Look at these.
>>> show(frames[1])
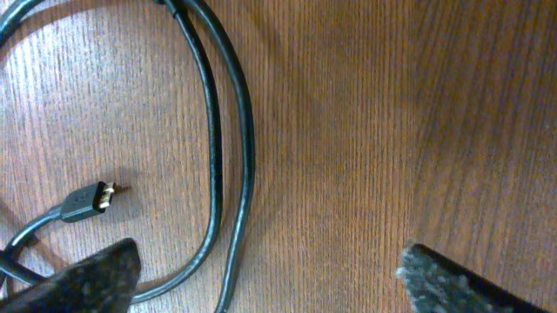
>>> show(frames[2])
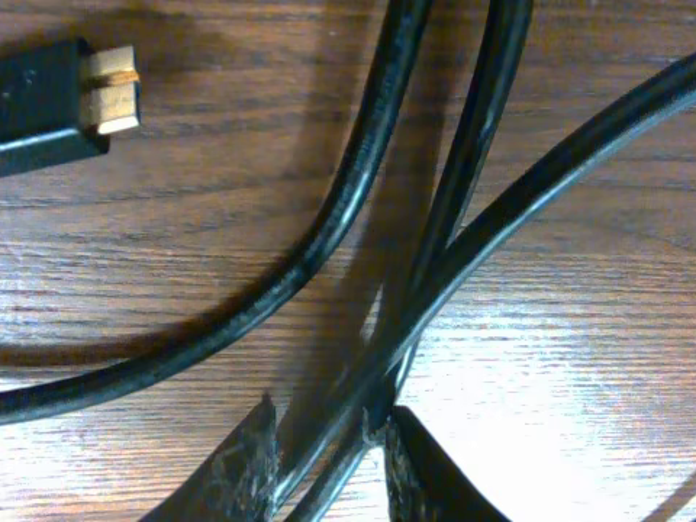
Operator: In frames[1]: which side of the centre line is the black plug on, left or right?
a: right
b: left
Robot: b
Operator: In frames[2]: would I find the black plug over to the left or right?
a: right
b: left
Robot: b
